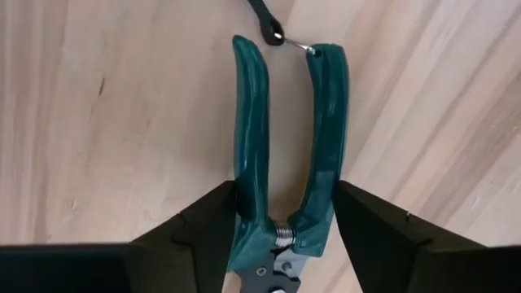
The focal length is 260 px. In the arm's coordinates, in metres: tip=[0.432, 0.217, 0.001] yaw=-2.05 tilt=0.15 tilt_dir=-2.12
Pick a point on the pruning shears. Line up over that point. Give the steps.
Pruning shears: pixel (252, 146)
Where the gripper would land: (281, 182)
Gap right in the picture: about -0.015 m
Gap up in the picture: about 0.025 m
Picture right, in the arm's axes = (cos(yaw), sin(yaw)) = (cos(-2.05), sin(-2.05)) = (-0.461, -0.887)
Picture up, in the arm's axes = (-sin(yaw), cos(yaw)) = (0.887, -0.461)
Move = gap right * picture right + gap up * picture up = -0.015 * (-0.461, -0.887) + 0.025 * (0.887, -0.461) = (0.029, 0.002) m
Goal = tip + move = (0.432, 0.217) + (0.029, 0.002) = (0.461, 0.219) m
Length of the move = sqrt(0.029^2 + 0.002^2) = 0.029 m
Lined up before the move (within 0.02 m)? 0.029 >= 0.02, so no
